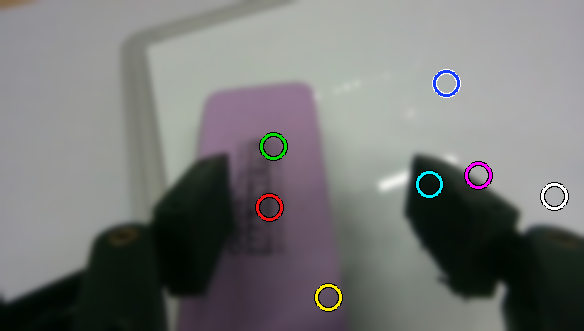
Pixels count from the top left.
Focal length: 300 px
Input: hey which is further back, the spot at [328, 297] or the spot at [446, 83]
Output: the spot at [446, 83]
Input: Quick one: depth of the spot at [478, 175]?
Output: 13.9 cm
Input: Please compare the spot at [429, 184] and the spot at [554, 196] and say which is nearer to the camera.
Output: the spot at [429, 184]
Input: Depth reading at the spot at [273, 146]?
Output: 10.8 cm
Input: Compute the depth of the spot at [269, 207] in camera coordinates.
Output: 9.3 cm
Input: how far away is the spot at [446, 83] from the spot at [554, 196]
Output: 7.7 cm
